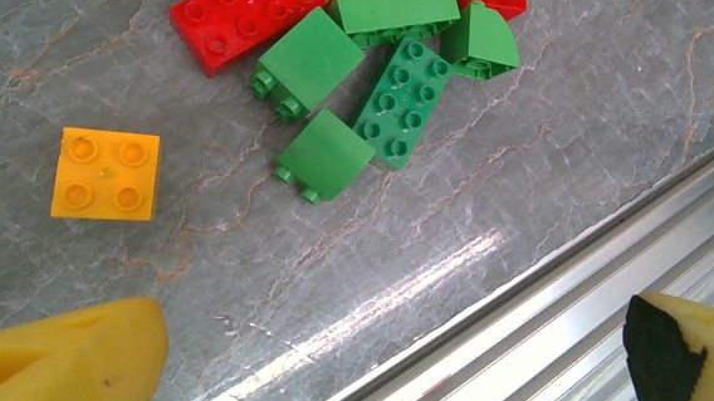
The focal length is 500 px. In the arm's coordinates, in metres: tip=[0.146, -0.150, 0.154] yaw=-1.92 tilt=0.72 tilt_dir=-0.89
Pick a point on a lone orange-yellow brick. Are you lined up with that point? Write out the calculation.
Lone orange-yellow brick: pixel (106, 171)
Going straight down, the gripper lands at: (261, 258)
Gap right in the image ≈ -0.062 m
Gap up in the image ≈ 0.035 m
Image right, in the arm's axes = (cos(yaw), sin(yaw)) = (cos(-1.92), sin(-1.92)) = (-0.342, -0.940)
Image up, in the arm's axes = (-sin(yaw), cos(yaw)) = (0.940, -0.342)
Move = gap right · image right + gap up · image up = -0.062 · (-0.342, -0.940) + 0.035 · (0.940, -0.342) = (0.054, 0.046) m
Target = tip + move = (0.146, -0.150) + (0.054, 0.046) = (0.200, -0.104) m
Distance to move = √(0.054² + 0.046²) = 0.071 m
Lined up (within 0.02 m)? 0.071 ≥ 0.02, so no
